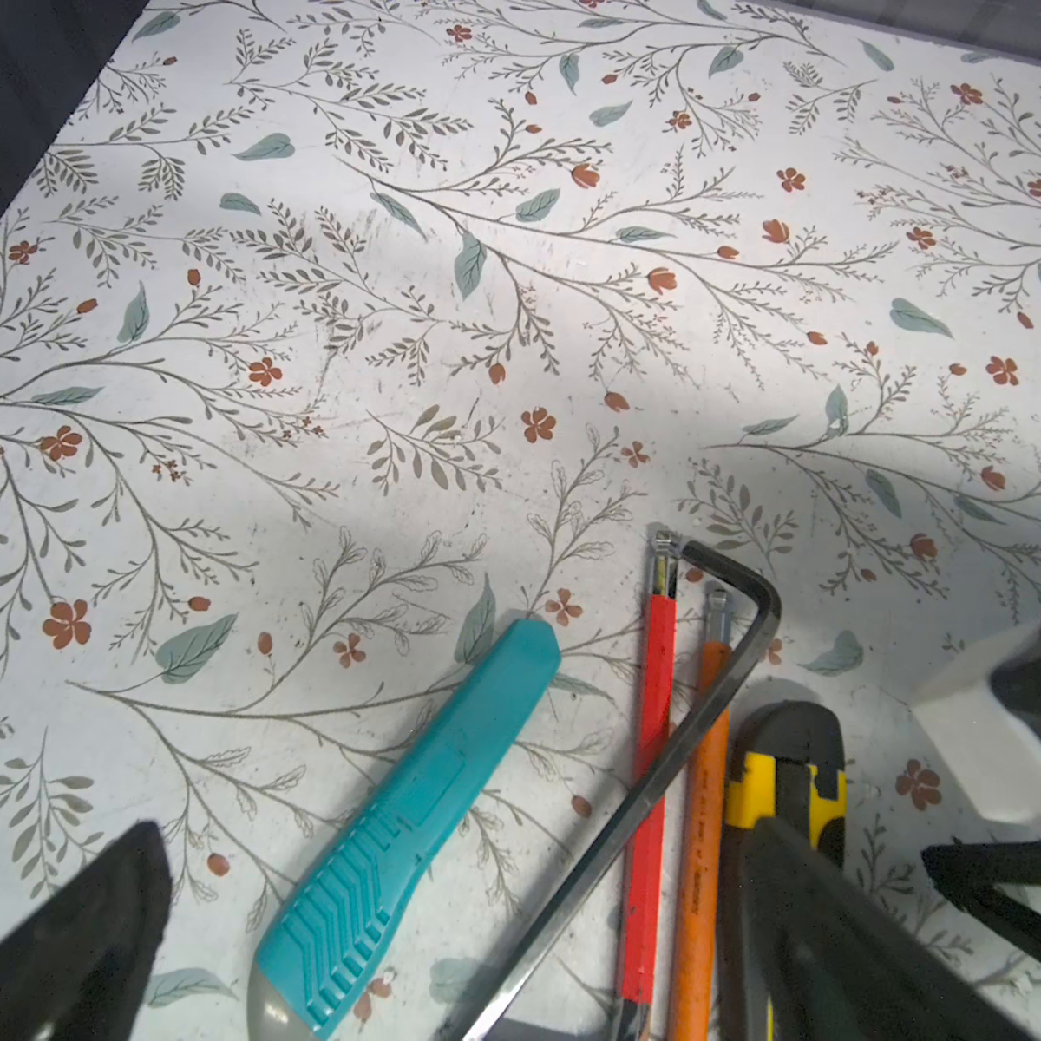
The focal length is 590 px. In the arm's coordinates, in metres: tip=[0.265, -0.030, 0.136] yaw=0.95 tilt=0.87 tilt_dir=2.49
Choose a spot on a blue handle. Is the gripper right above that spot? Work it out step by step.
Blue handle: pixel (323, 948)
Going straight down, the gripper lands at: (437, 824)
Offset right in the picture: about -0.036 m
Offset up in the picture: about -0.033 m
Picture right, in the arm's axes = (cos(yaw), sin(yaw)) = (cos(0.95), sin(0.95)) = (0.582, 0.813)
Picture up, in the arm's axes = (-sin(yaw), cos(yaw)) = (-0.813, 0.582)
Move = offset right * picture right + offset up * picture up = -0.036 * (0.582, 0.813) + (-0.033) * (-0.813, 0.582) = (0.006, -0.048) m
Target = tip + move = (0.265, -0.030) + (0.006, -0.048) = (0.271, -0.078) m
Distance to move = sqrt(0.006^2 + (-0.048)^2) = 0.048 m
Lined up (within 0.02 m)? 0.048 >= 0.02, so no
